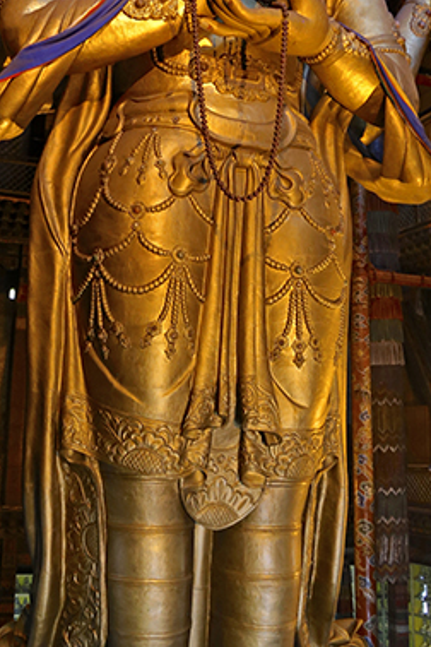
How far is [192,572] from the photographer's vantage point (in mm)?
3081

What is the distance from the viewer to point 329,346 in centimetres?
324

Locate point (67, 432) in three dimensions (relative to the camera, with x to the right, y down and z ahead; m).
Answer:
(-0.54, 0.39, 2.99)

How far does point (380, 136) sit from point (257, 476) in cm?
153

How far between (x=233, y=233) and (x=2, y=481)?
26.1 ft

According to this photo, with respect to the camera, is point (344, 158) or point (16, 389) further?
point (16, 389)

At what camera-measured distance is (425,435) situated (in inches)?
516

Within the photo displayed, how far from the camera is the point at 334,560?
3.46 m

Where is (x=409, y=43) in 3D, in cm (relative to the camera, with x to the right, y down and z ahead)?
(80, -116, 352)

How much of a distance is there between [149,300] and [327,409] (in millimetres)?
871

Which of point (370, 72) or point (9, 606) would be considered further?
point (9, 606)

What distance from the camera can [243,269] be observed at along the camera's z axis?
3.07 metres

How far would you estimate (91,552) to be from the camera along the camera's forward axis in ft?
9.77

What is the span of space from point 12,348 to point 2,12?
8.76 meters

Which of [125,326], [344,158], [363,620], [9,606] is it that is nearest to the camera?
[125,326]

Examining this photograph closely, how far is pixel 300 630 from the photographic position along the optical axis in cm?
340

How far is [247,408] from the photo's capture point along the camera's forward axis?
2.99m

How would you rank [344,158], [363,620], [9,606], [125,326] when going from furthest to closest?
[9,606] > [363,620] > [344,158] > [125,326]

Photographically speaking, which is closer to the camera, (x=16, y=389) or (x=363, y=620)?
(x=363, y=620)

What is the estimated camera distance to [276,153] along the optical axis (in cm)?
315

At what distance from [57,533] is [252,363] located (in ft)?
3.08

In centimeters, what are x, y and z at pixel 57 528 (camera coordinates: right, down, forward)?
(-58, 74, 303)

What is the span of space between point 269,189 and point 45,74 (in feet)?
3.08
